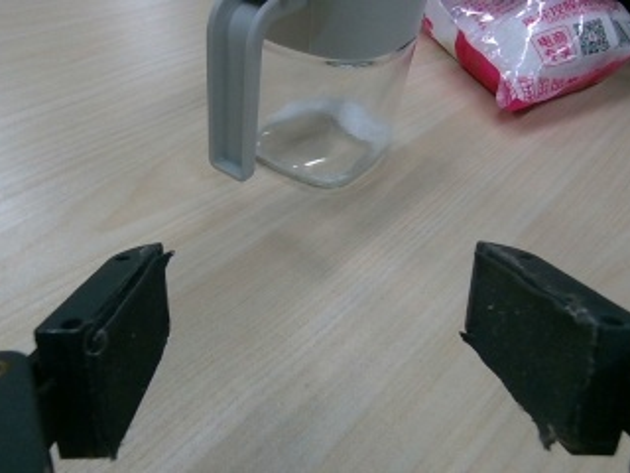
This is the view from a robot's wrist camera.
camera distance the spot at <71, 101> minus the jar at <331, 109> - 6.8 cm
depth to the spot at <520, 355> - 8.2 cm
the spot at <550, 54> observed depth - 29.8 cm
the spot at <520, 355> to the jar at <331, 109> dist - 13.6 cm
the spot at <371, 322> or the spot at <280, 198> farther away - the spot at <280, 198>
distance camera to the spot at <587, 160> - 26.6 cm
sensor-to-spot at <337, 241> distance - 19.6 cm
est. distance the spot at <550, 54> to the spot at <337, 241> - 22.0 cm
